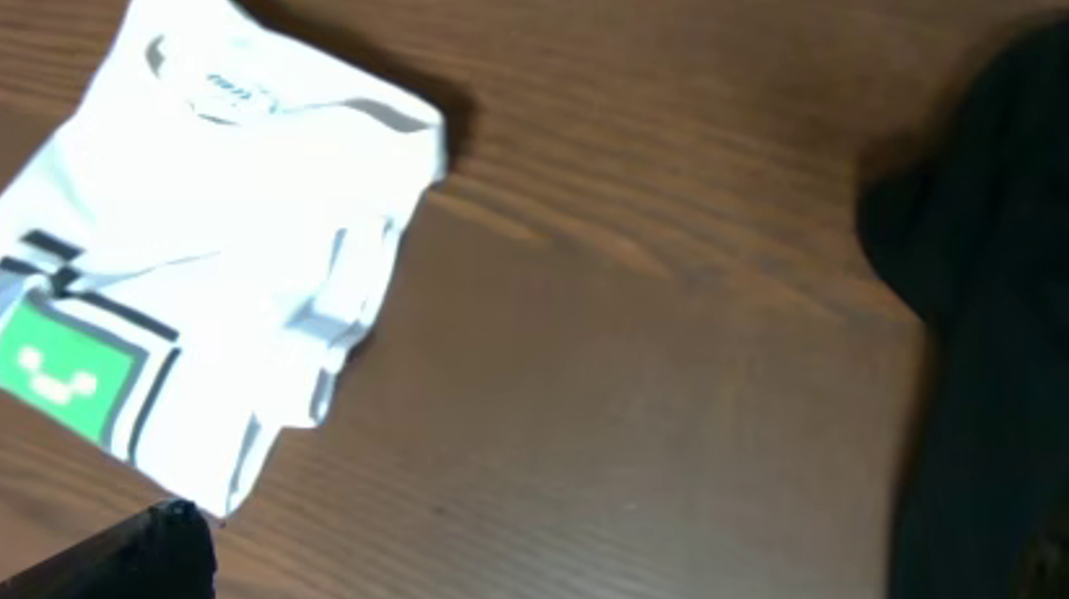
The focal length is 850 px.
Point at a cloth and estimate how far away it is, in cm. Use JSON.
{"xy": [159, 289], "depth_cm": 37.3}
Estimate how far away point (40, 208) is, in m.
0.383
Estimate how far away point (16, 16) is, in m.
0.476
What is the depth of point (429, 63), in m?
0.420
